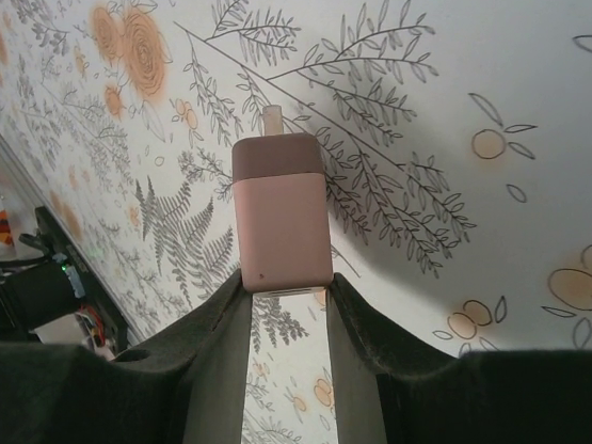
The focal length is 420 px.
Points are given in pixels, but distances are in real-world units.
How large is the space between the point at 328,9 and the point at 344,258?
0.285ft

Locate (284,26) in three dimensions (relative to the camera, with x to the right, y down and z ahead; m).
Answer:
(-0.004, -0.068, 0.145)

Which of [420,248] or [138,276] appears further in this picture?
[138,276]

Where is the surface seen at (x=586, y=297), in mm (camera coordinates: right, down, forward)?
(73, 19, 105)

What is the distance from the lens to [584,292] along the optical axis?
0.105 metres

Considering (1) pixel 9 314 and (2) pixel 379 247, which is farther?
(1) pixel 9 314

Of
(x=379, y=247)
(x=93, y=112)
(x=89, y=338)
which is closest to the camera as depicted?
(x=379, y=247)

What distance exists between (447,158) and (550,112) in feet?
0.092

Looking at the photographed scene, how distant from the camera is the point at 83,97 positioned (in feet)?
0.961

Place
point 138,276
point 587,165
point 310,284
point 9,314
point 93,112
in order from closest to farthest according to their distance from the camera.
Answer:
1. point 587,165
2. point 310,284
3. point 93,112
4. point 138,276
5. point 9,314

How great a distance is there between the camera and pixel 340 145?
14.5cm

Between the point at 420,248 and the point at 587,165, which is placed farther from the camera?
the point at 420,248

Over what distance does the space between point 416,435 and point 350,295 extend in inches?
2.75

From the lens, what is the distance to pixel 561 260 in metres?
0.107

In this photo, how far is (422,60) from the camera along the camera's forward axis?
0.115 metres

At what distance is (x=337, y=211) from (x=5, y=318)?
0.389 metres

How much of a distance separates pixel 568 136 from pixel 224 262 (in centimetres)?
17.2

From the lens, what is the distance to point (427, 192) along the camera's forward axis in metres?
0.127

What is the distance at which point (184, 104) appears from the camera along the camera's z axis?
20.5 centimetres

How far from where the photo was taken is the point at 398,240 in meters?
0.141

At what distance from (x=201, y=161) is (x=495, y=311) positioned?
150mm

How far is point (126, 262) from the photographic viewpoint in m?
0.345

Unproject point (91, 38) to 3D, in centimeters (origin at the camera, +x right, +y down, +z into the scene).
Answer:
(-12.5, -11.1, 25.4)
